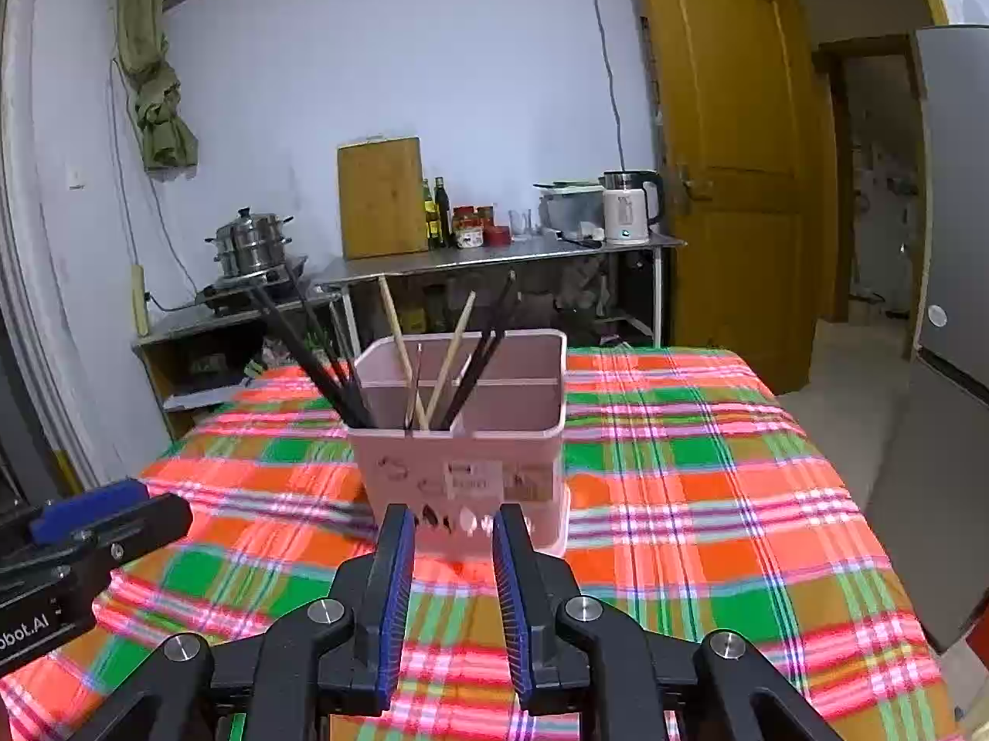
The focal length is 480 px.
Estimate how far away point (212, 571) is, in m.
0.343
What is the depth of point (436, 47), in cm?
143.5
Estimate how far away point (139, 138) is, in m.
1.298
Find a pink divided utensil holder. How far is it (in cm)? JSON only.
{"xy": [501, 451], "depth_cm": 28.8}
